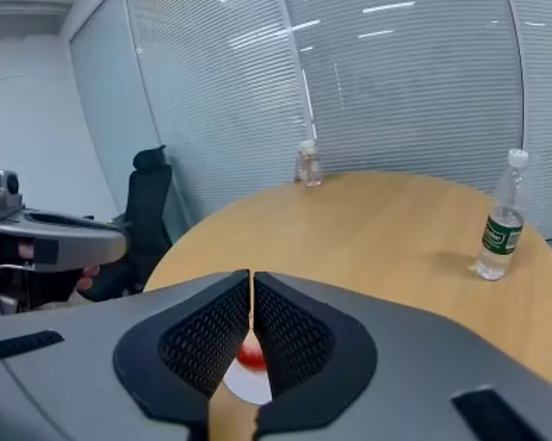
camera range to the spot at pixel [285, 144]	1.036 meters
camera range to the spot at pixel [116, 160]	1.557 meters
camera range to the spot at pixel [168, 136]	1.237 meters
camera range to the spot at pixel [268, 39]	0.768 meters
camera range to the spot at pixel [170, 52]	0.915 meters
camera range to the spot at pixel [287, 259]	0.499 meters
